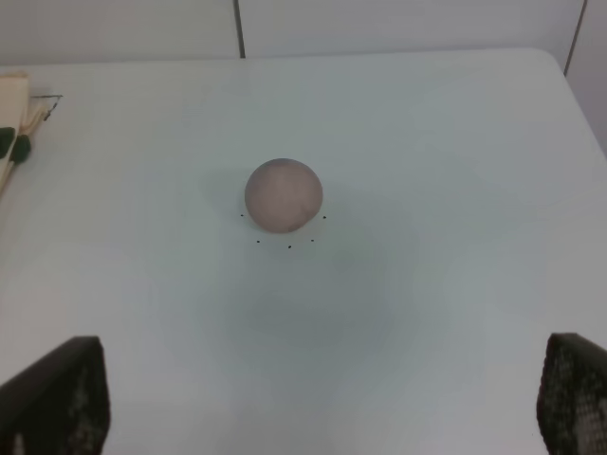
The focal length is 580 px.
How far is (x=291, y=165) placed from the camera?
501 millimetres

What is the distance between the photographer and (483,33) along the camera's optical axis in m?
0.718

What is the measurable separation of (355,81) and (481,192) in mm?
225

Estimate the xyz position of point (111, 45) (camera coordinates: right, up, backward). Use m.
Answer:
(-0.247, 0.232, -0.742)

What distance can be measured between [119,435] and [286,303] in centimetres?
15.0

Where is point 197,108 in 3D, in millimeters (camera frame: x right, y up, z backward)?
(-121, 135, -651)

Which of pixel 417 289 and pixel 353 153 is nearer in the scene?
pixel 417 289

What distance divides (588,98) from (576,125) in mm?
199

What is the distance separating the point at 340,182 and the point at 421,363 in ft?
0.671

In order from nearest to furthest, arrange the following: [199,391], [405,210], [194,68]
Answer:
[199,391]
[405,210]
[194,68]

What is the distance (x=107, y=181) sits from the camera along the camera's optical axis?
56.4cm

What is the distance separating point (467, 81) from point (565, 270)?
0.287 m

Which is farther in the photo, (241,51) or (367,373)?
(241,51)

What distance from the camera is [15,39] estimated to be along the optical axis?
2.423ft

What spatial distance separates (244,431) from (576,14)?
0.619 m

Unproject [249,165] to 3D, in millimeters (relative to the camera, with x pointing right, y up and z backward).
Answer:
(-56, 63, -576)

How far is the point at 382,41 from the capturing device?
2.387 feet

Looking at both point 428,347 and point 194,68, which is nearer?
point 428,347

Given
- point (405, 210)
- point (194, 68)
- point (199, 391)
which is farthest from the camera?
point (194, 68)

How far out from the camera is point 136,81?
0.698m

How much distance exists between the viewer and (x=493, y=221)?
512 millimetres

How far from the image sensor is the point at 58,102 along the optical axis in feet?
2.197

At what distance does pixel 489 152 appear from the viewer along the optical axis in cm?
58.1
